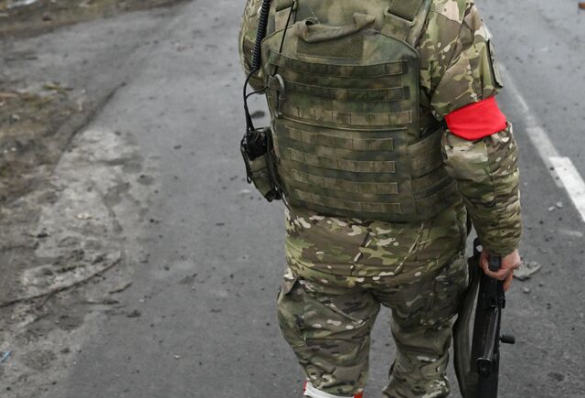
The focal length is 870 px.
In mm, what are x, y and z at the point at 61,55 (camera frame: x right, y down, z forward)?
(-2419, -1511, 9230)

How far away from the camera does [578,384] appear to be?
11.5 ft

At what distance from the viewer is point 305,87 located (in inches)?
96.3

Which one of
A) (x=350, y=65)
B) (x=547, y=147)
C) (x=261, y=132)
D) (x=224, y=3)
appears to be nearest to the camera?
(x=350, y=65)

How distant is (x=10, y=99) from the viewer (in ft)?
25.0

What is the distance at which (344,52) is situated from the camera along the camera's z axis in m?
2.33

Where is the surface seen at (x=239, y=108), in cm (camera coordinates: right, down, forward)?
(-43, -75, 717)

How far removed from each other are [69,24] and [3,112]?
12.7 feet

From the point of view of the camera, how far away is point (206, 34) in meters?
9.77

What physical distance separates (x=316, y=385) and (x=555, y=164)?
3620 millimetres

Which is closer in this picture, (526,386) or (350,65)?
(350,65)

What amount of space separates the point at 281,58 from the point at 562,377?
1.97m

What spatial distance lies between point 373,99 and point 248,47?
0.48 m

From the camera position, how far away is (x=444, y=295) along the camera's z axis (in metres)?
2.66

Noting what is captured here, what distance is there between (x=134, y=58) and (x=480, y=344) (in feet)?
23.1

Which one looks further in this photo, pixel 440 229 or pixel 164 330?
pixel 164 330

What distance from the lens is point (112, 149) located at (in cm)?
639

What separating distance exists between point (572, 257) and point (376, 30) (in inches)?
106

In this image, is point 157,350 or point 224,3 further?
point 224,3

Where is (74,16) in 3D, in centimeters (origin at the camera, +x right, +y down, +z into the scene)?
(-281, -236, 1135)

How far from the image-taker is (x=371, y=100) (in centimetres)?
236

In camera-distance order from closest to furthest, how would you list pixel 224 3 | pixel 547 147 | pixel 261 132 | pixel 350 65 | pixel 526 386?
pixel 350 65 < pixel 261 132 < pixel 526 386 < pixel 547 147 < pixel 224 3

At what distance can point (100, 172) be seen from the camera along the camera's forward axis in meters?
5.95
